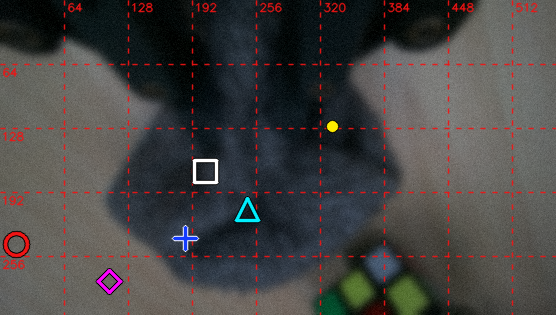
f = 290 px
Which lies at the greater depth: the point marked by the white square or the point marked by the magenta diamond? the point marked by the magenta diamond
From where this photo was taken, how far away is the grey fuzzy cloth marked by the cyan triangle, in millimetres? ~97 millimeters
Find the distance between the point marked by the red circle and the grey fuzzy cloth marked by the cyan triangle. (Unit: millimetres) ~221 millimeters
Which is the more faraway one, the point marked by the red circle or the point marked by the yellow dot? the point marked by the red circle
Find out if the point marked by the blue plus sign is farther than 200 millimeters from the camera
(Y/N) N
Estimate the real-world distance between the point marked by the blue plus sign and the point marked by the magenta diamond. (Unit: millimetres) ~178 millimeters
